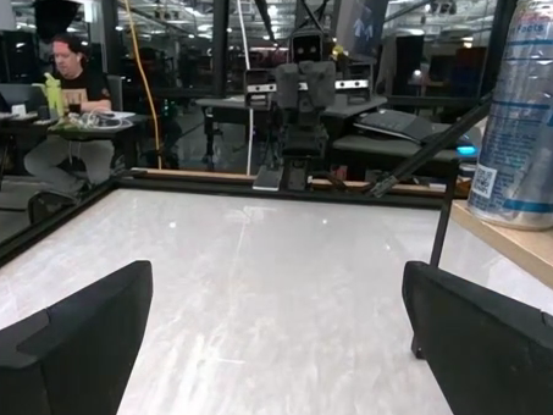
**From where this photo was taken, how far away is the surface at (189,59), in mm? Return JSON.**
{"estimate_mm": 3478}

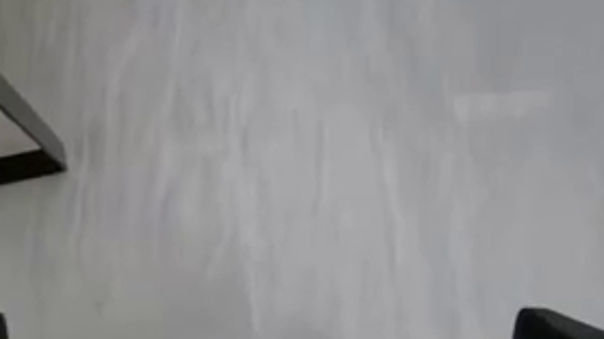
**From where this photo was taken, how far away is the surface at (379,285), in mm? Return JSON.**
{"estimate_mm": 278}

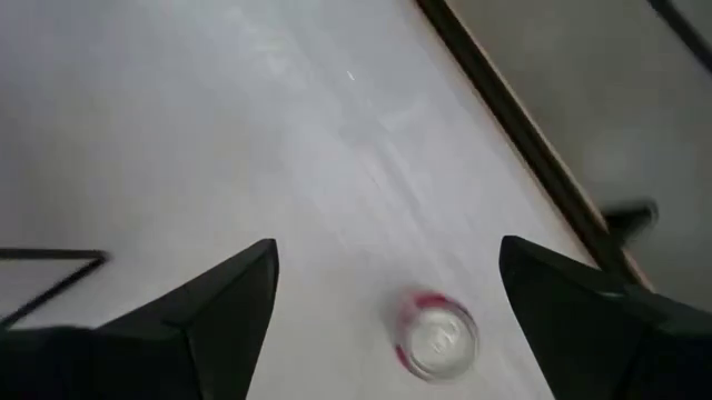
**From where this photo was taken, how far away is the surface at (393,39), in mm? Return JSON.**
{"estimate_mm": 435}

